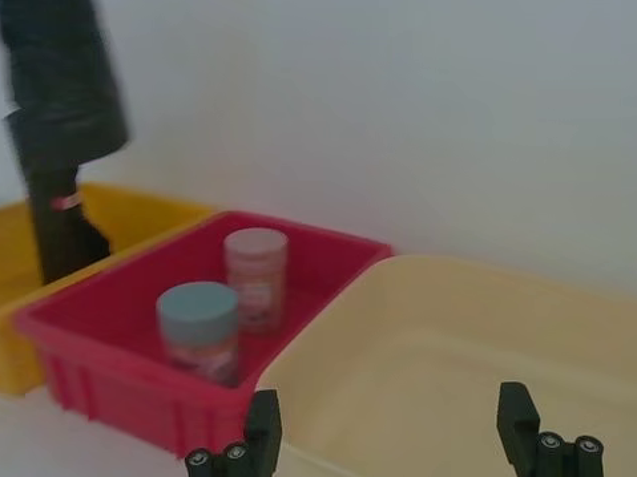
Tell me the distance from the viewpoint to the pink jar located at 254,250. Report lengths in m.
Around 0.411 meters.
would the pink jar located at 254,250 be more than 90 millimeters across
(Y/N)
N.
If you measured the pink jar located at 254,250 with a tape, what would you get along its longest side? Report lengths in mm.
86 millimeters or so.
